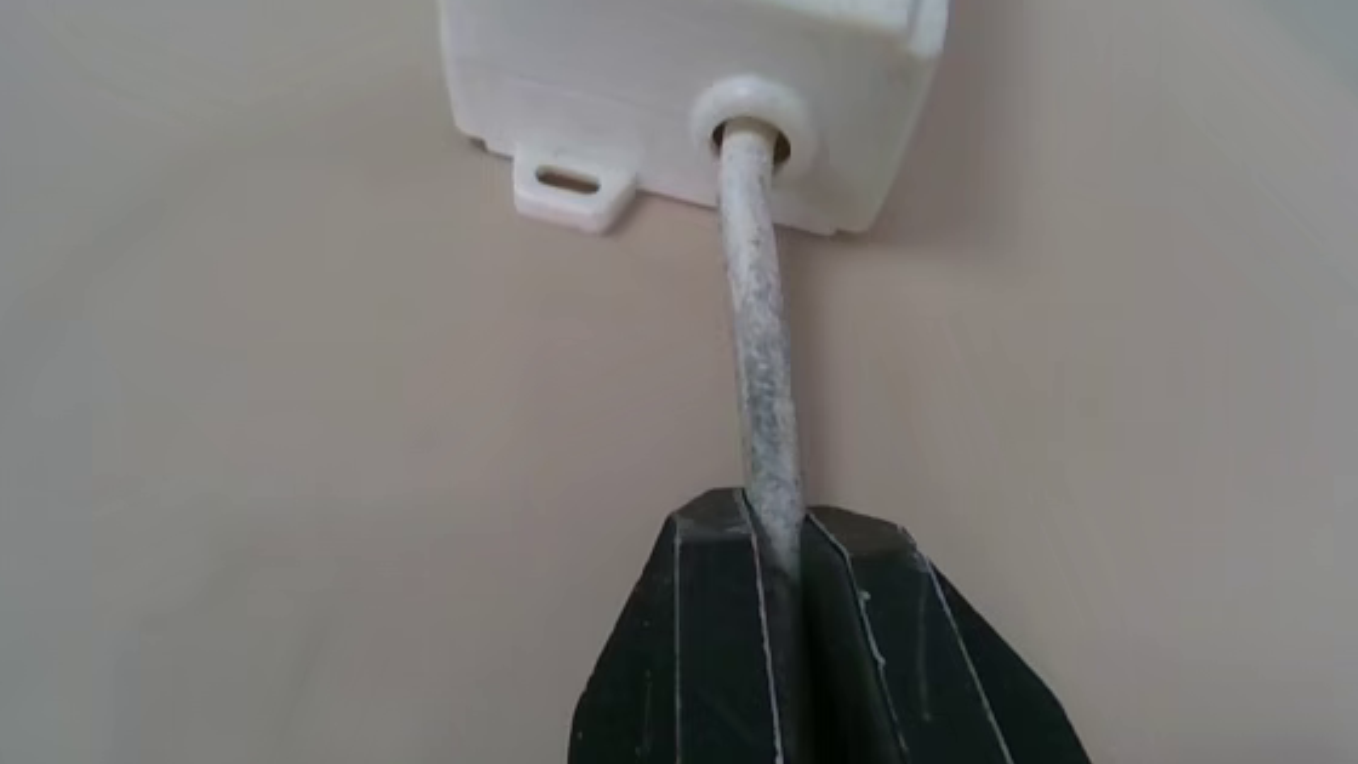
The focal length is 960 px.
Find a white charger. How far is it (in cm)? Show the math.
Position in the image: (634, 1)
Endpoints: (442, 43), (942, 43)
Size in pixels = 942 − 442 = 500 px
True size ≈ 6.5 cm
Depth = focal length × true size / size in pixels = 960 × 6.5 / 500 = 12.5 cm
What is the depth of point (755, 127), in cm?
12.4
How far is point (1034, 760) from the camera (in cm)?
6.3
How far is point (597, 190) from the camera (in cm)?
14.0
